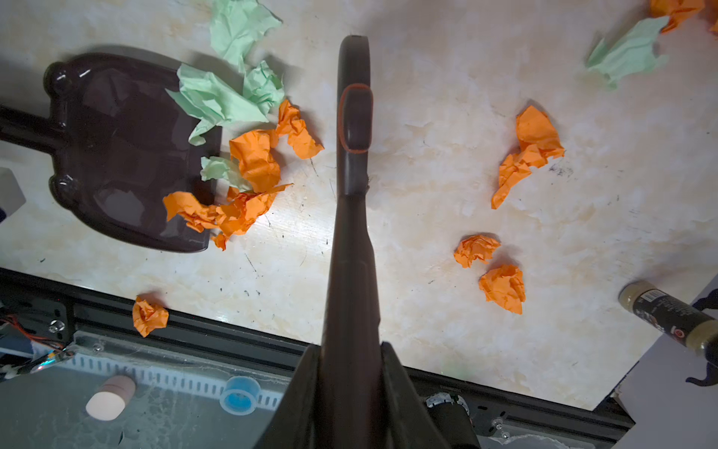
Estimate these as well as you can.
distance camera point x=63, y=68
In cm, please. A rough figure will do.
22 cm
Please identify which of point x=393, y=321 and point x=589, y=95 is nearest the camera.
Point x=589, y=95
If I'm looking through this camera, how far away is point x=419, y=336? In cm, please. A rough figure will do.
34 cm
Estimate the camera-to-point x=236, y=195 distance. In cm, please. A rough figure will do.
26 cm
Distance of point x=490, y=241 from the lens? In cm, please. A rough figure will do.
28 cm
